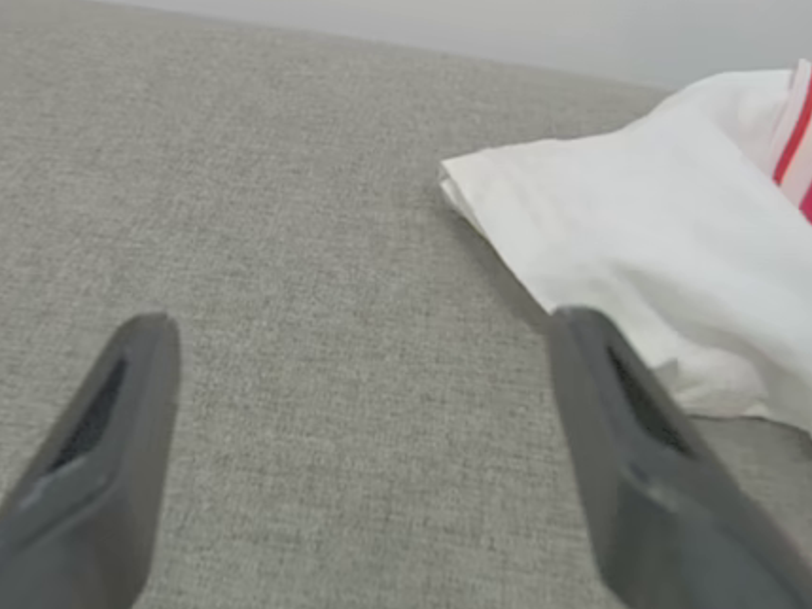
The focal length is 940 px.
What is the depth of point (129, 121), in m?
0.321
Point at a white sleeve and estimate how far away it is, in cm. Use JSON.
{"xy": [640, 222], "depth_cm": 23.0}
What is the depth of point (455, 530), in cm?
19.1
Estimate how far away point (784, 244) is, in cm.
21.8
